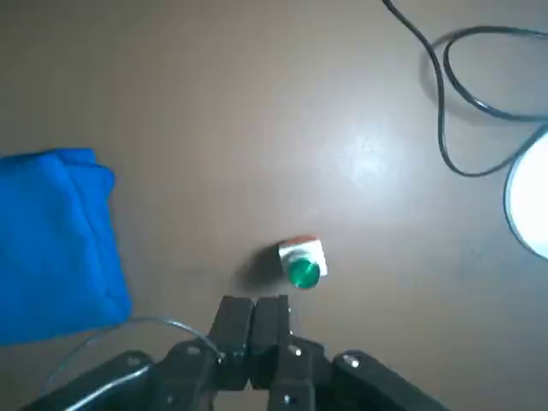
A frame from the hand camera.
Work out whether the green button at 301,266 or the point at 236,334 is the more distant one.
The green button at 301,266

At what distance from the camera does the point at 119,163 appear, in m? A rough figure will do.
Approximately 0.32 m

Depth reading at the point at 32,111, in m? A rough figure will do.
Approximately 0.32 m

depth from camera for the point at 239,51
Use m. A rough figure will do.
Approximately 0.31 m

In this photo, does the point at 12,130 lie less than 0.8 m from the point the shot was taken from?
Yes

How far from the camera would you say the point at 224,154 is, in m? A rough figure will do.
Approximately 0.32 m

